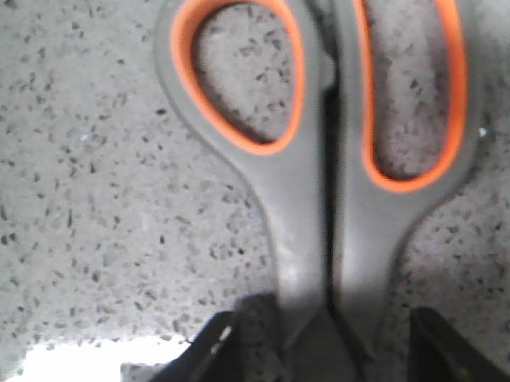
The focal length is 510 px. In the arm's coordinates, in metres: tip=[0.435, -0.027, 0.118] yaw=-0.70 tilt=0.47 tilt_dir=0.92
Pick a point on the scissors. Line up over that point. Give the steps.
Scissors: at (333, 281)
Going straight down, the gripper lands at: (334, 346)
Offset right in the picture ≈ 0.001 m
Offset up in the picture ≈ 0.015 m
Picture right, in the arm's axes = (cos(yaw), sin(yaw)) = (cos(-0.70), sin(-0.70)) = (0.765, -0.644)
Picture up, in the arm's axes = (-sin(yaw), cos(yaw)) = (0.644, 0.765)
Move = offset right · picture right + offset up · picture up = 0.001 · (0.765, -0.644) + 0.015 · (0.644, 0.765) = (0.010, 0.011) m
New position = tip + move = (0.435, -0.027) + (0.010, 0.011) = (0.445, -0.016) m
Length of the move = √(0.010² + 0.011²) = 0.015 m
Lined up to begin with (within 0.02 m)? 0.015 < 0.02, so yes
